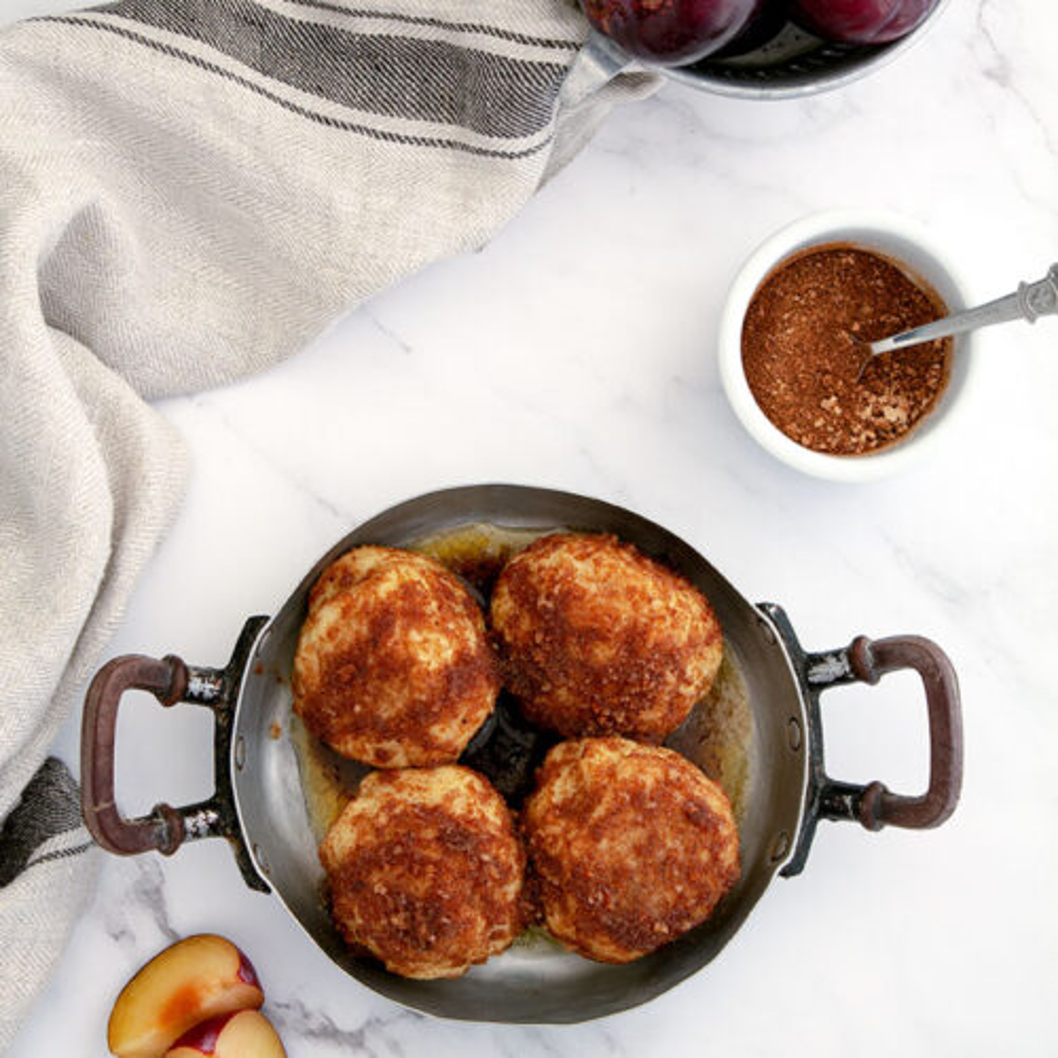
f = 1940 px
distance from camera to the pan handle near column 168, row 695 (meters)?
About 0.589 m.
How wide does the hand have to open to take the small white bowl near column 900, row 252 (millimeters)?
86 mm
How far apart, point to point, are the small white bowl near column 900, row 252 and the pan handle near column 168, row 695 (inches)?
~10.7 in
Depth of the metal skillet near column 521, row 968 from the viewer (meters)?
It's roughly 0.641 m from the lens.
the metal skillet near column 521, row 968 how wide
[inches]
6.8 in or so.
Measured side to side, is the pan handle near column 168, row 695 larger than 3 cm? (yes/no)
yes
